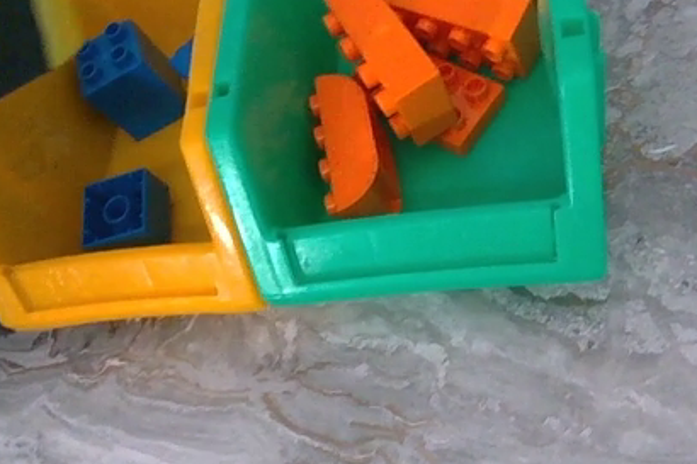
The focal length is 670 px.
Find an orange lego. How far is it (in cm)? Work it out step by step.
Pixel: (396, 70)
Edge pixels: (360, 79), (417, 42)
Apparent size = √((417 - 360)² + (79 - 42)²) = 68 px
Real size ≈ 2.5 cm
Depth = focal length · real size / apparent size = 670 · 2.5 / 68 = 24.6 cm
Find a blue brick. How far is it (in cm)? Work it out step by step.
Pixel: (128, 206)
Edge pixels: (84, 212), (171, 204)
Apparent size = √((171 - 84)² + (212 - 204)²) = 87 px
Real size ≈ 3.7 cm
Depth = focal length · real size / apparent size = 670 · 3.7 / 87 = 28.5 cm
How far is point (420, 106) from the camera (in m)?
0.241
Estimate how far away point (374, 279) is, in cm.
22.5
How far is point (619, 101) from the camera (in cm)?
26.3
